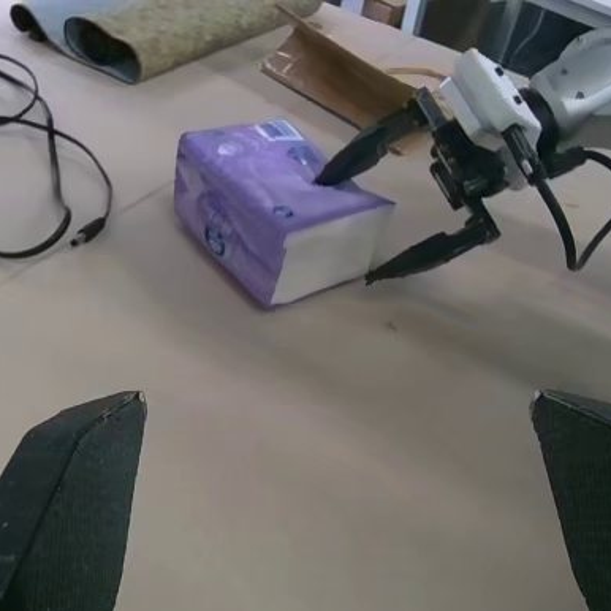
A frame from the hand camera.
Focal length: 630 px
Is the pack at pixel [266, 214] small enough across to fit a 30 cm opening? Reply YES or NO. YES
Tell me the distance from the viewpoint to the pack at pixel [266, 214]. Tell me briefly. The pack at pixel [266, 214] is at a depth of 35.6 cm.
